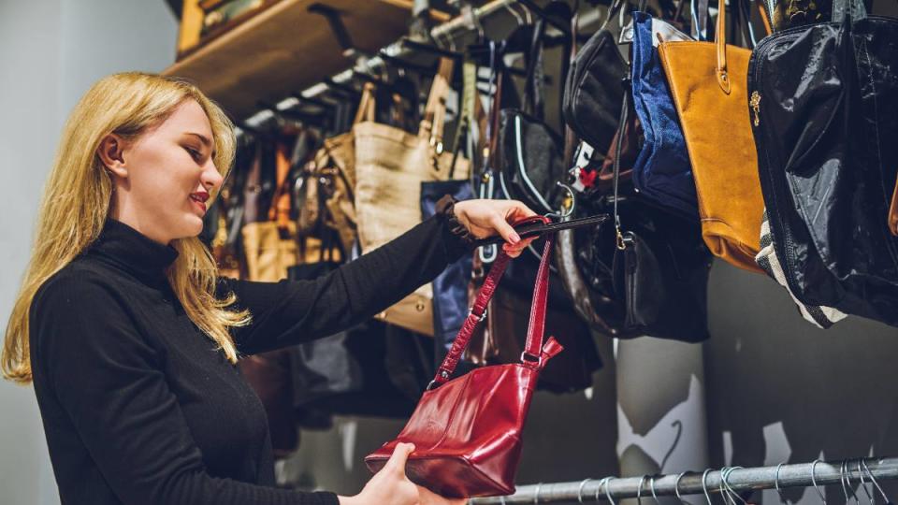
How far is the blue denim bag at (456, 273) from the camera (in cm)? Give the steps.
Edges: (439, 181), (439, 362)
Actual span ≈ 35.8 cm
Span in pixels = 362 − 181 = 181 px
Focal length ≈ 1120 px
Depth = focal length × actual span ÷ span in pixels = 1120 × 35.8 ÷ 181 = 221.5 cm
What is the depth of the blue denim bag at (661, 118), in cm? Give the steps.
Edges: (637, 11), (675, 213)
Actual span ≈ 30.5 cm
Span in pixels = √((675 − 637)² + (213 − 11)²) = 206 px
Depth = focal length × actual span ÷ span in pixels = 1120 × 30.5 ÷ 206 = 165.8 cm
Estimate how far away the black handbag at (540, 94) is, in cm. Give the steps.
Edges: (551, 2), (541, 212)
Actual span ≈ 39.5 cm
Span in pixels = √((551 − 541)² + (212 − 2)²) = 210 px
Depth = focal length × actual span ÷ span in pixels = 1120 × 39.5 ÷ 210 = 210.7 cm
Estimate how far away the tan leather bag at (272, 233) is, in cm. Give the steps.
Edges: (260, 157), (272, 281)
Actual span ≈ 30.8 cm
Span in pixels = √((272 − 260)² + (281 − 157)²) = 125 px
Depth = focal length × actual span ÷ span in pixels = 1120 × 30.8 ÷ 125 = 276.0 cm
